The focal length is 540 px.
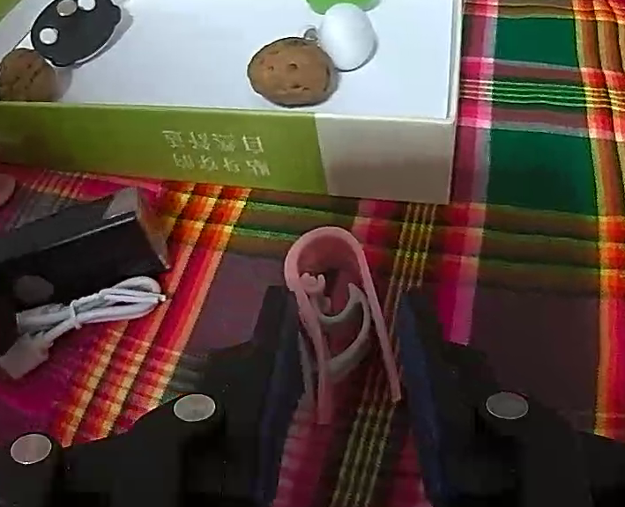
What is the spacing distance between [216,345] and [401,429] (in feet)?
0.18

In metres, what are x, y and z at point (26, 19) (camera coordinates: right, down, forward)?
(-0.168, -0.127, 0.260)

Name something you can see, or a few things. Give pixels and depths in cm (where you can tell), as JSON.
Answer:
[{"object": "green-sided open box", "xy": [136, 135], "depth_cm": 16.5}, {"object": "white cable", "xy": [91, 307]}, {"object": "pink clip", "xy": [341, 316], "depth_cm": 12.9}]

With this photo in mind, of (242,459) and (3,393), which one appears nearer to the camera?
(242,459)

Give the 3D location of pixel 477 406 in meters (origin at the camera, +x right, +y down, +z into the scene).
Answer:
(0.026, 0.025, 0.082)

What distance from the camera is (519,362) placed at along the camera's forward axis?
0.436 feet

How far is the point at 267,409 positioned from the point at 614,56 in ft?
0.66

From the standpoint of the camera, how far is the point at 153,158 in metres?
0.17

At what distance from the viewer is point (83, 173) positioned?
193mm

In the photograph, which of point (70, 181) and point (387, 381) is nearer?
point (387, 381)

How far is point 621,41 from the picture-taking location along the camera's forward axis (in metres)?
0.20

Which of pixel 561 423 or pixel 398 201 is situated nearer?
pixel 561 423

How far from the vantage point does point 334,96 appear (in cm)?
19.6

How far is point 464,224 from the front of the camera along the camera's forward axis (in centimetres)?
15.9

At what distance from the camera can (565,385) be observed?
0.13 m

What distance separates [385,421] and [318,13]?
17.9 centimetres

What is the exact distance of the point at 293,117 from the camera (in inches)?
5.61

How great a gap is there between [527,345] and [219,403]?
0.09 meters
